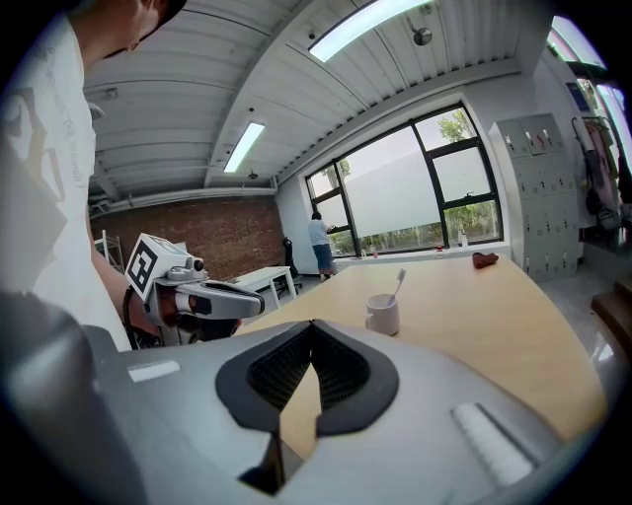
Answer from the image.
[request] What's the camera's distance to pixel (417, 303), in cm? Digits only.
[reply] 42
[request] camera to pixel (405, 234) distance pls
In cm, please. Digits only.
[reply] 233
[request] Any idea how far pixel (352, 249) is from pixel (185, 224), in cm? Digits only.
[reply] 355
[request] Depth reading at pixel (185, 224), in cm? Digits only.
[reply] 249
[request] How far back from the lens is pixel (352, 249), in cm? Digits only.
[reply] 309
